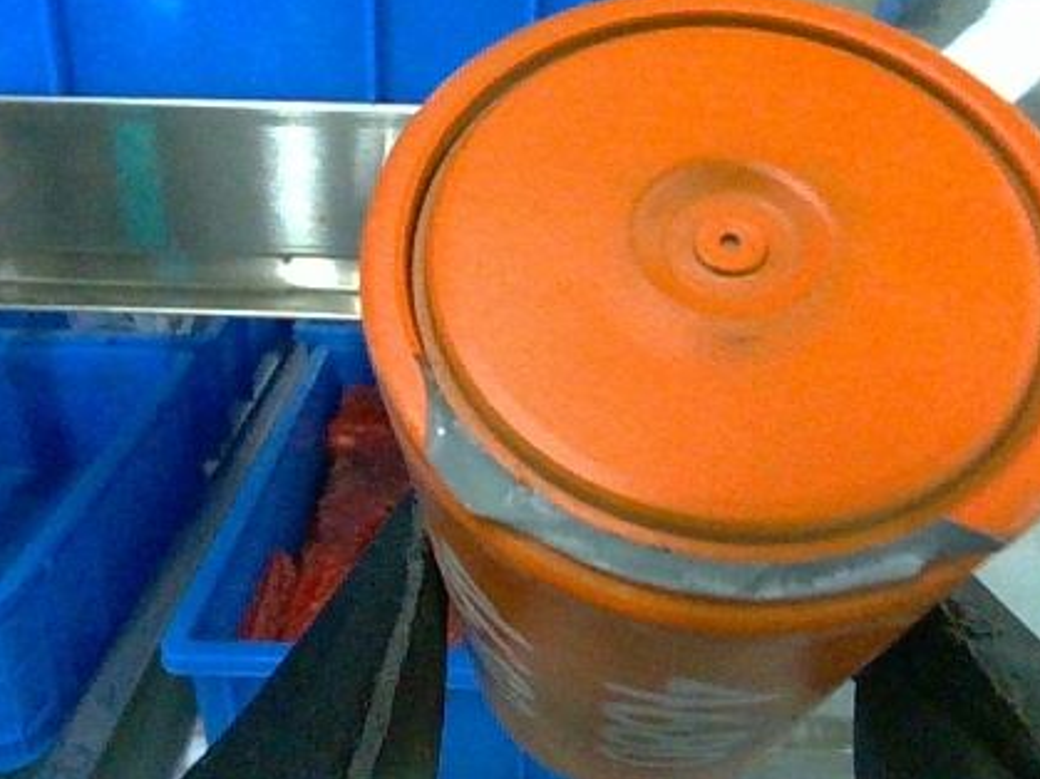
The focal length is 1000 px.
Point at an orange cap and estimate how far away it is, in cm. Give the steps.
Location: (738, 378)
Opposite edges: (463, 70), (927, 610)
Size in pixels = sqrt((927 - 463)^2 + (610 - 70)^2) = 712 px
Physical size ≈ 4.6 cm
Distance from the camera = focal length * physical size / size in pixels = 1000 * 4.6 / 712 = 6.5 cm
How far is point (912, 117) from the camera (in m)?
0.07
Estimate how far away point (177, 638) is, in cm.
67.2
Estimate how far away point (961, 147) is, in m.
0.07
